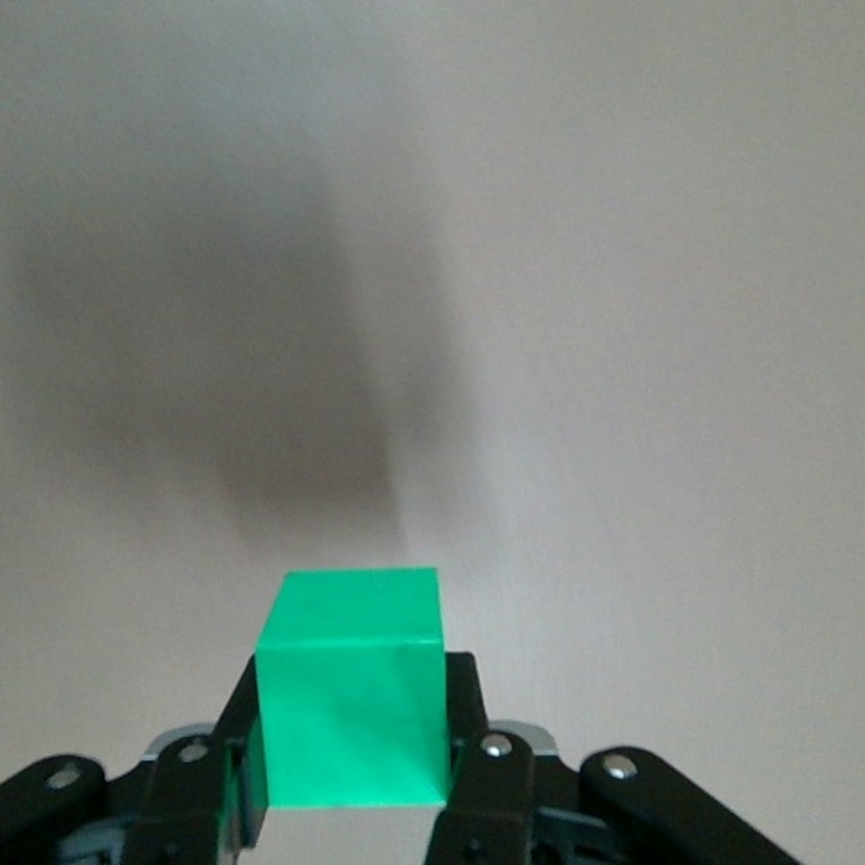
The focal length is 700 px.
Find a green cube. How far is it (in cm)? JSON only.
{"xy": [350, 653], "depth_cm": 12.4}
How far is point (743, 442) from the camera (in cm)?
22.7
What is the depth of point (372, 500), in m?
0.221
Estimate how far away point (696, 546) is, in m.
0.229
